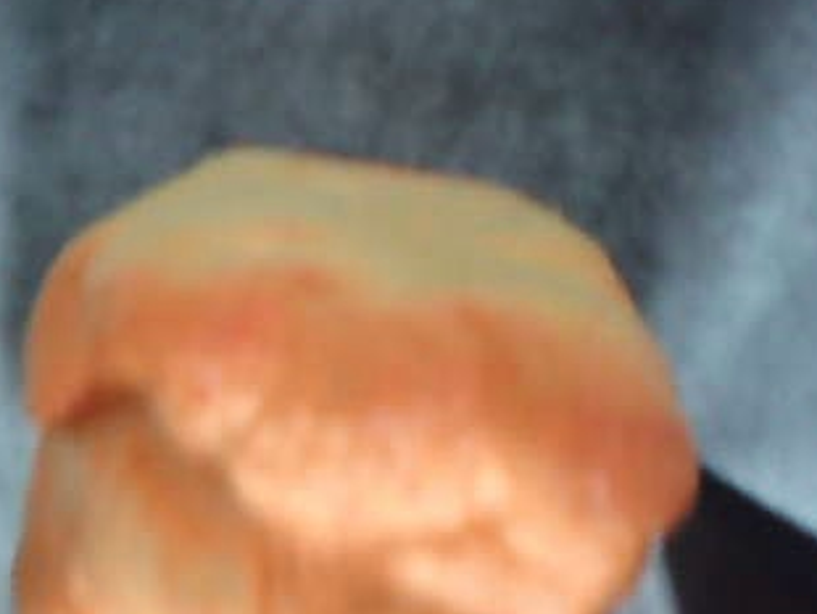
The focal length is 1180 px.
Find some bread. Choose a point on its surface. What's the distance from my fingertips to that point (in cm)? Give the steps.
Where the fingertips would meet: at (293, 497), depth ≈ 12.3 cm
Bread: at (365, 459), depth ≈ 9.1 cm
Ahead = object depth - fingertip depth = 9.1 - 12.3 = -3.2 cm
Right of the fingertips ≈ 0.5 cm
Down from the fingertips ≈ -1.1 cm
Straight-line distance = √(ahead² + right² + down²) = √((-3.2)² + 0.5² + (-1.1)²) = 3.4 cm
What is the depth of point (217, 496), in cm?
9.6
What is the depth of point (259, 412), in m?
0.093
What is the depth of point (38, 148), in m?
0.128
